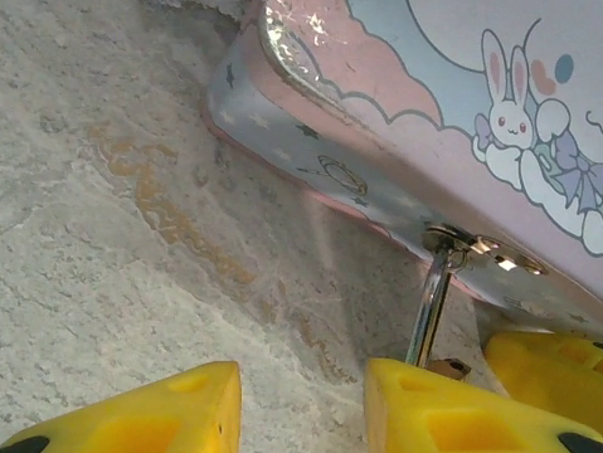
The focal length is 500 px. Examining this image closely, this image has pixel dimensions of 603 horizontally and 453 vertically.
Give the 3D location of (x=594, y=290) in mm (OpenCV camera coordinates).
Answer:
(74, 16, 125)

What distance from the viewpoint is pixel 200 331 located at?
0.16 meters

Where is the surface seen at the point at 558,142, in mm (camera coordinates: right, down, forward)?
(62, -20, 120)

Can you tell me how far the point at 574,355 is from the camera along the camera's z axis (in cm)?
18.5

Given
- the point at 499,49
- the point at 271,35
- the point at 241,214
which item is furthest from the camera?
the point at 241,214

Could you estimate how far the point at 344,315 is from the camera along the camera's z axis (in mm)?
183

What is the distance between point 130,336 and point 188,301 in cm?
2.1

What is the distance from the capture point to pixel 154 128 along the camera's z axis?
0.16 m

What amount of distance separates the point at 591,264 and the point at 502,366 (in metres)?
0.09

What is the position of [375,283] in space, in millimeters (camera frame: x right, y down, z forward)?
(28, 21, 188)

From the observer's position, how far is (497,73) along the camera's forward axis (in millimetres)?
113

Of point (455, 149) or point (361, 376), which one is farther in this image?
point (361, 376)

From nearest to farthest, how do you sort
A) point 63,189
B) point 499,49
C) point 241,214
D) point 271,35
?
point 271,35
point 499,49
point 63,189
point 241,214

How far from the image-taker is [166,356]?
159 millimetres

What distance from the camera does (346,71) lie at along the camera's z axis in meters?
0.10

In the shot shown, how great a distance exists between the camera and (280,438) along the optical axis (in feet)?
0.57

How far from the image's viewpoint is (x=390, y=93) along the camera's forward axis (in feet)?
0.34

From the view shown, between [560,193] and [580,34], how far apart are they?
4.1 centimetres

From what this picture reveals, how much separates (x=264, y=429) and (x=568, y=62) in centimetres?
14.5

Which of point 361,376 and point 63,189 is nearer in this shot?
point 63,189

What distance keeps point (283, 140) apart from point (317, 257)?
0.06m

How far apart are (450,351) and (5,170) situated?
0.560 ft

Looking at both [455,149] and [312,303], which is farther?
[312,303]
